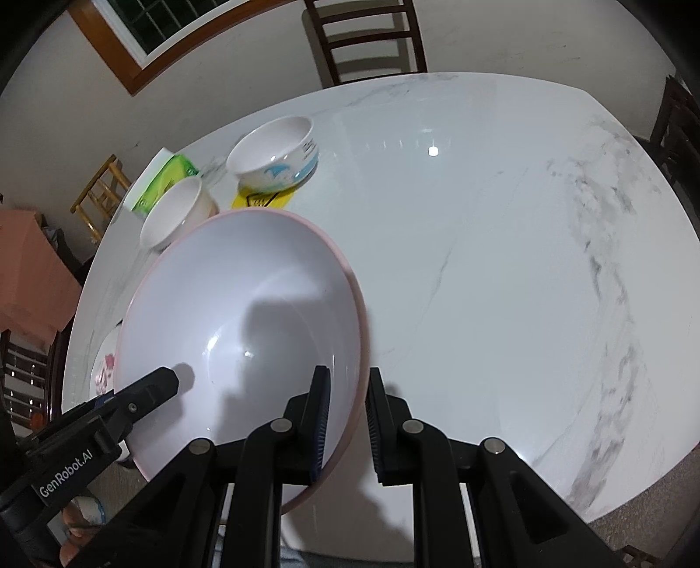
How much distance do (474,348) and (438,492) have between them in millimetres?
153

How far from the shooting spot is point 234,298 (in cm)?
16.7

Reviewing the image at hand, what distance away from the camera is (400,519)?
0.14 m

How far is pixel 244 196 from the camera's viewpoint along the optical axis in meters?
0.33

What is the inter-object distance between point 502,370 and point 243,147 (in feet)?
1.22

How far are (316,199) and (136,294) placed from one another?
8.40 inches

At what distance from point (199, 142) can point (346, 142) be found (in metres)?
0.44

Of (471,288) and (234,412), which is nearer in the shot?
(234,412)

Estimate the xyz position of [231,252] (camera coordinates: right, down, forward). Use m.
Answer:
(-0.068, -0.030, 0.150)

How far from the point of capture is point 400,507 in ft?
0.49

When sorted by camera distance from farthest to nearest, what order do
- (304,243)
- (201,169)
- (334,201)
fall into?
1. (201,169)
2. (334,201)
3. (304,243)

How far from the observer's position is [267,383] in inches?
6.68

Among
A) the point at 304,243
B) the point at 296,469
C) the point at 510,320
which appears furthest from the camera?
the point at 510,320

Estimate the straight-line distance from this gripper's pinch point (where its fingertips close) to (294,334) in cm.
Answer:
5.2

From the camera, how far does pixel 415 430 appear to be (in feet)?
0.24

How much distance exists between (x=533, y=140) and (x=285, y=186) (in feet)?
1.10

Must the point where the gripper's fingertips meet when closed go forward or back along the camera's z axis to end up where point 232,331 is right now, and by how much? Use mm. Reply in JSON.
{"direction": "forward", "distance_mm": 45}

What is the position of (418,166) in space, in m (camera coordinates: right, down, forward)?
(0.082, -0.153, 0.267)

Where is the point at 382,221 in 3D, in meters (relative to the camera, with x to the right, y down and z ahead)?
(0.035, -0.078, 0.248)

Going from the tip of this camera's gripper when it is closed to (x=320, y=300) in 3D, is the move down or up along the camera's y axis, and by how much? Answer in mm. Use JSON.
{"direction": "up", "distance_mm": 37}

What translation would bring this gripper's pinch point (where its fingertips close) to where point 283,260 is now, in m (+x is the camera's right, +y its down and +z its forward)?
(-0.037, -0.060, 0.020)

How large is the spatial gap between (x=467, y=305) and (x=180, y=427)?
0.739ft

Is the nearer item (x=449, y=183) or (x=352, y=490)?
(x=352, y=490)

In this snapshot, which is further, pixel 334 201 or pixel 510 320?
pixel 334 201

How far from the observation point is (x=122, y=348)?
120mm

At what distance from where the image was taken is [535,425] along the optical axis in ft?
0.48

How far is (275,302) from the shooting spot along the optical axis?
0.17 m
